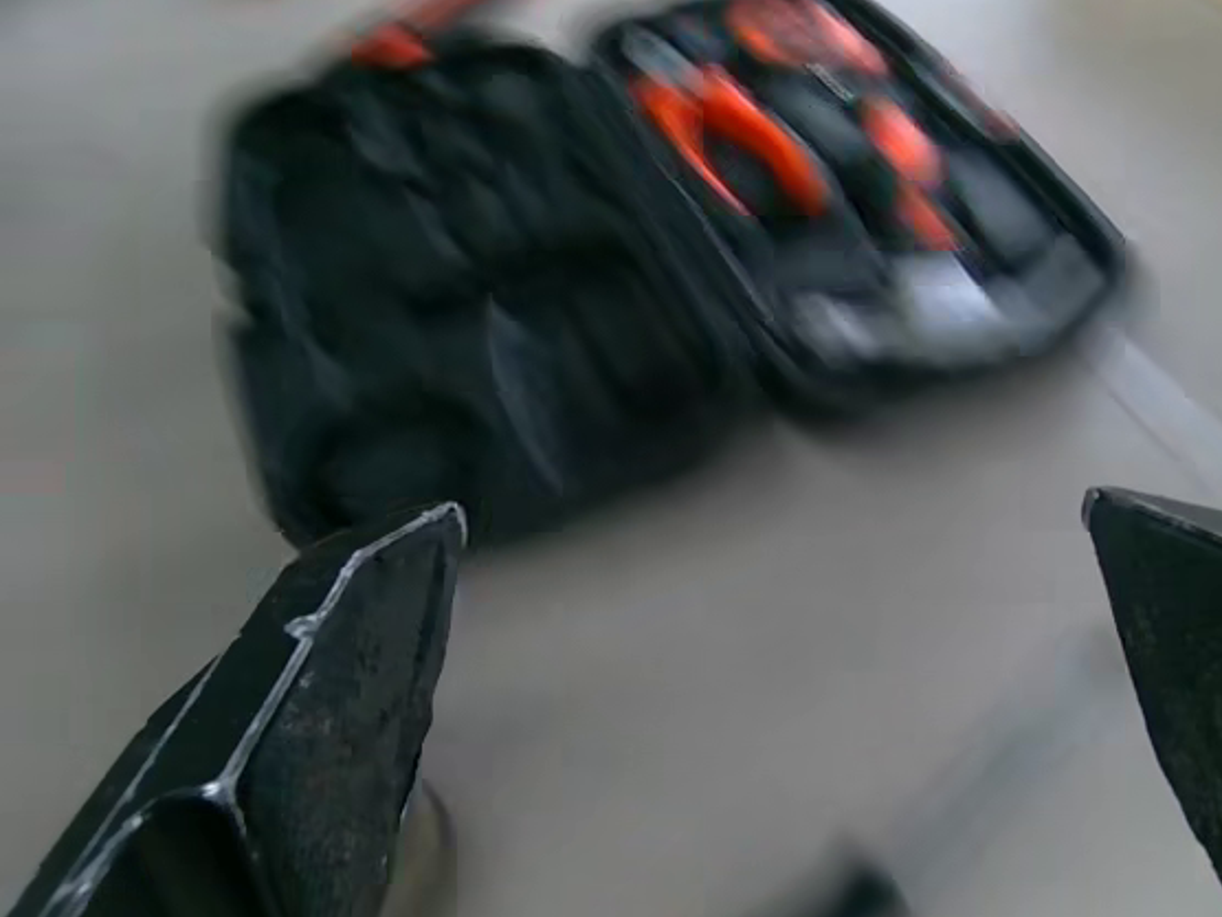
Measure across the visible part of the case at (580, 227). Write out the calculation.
True size ≈ 27.9 cm
Endpoints: (229, 349), (975, 92)
Size in pixels = sqrt((975 - 229)^2 + (349 - 92)^2) = 789 px
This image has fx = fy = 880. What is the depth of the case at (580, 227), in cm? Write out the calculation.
Distance = focal length * true size / size in pixels = 880 * 27.9 / 789 = 31.1 cm
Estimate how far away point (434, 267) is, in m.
0.299
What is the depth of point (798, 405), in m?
0.265
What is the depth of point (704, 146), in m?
0.321
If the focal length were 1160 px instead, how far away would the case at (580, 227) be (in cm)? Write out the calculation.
Distance = focal length * true size / size in pixels = 1160 * 27.9 / 789 = 41.0 cm
